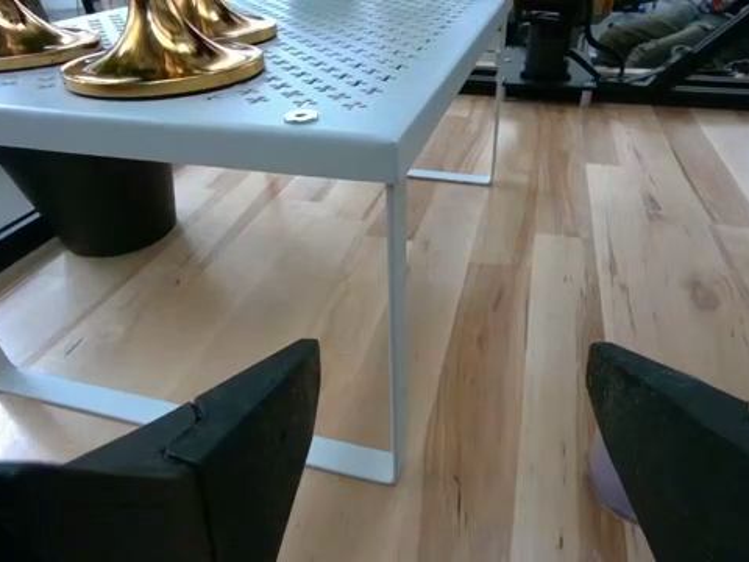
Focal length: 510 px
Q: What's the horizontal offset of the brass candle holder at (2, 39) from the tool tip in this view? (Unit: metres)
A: 0.17 metres to the left.
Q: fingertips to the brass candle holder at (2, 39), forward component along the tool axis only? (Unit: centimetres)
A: ~12 centimetres.
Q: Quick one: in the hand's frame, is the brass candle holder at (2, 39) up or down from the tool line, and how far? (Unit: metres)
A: 0.08 metres up.
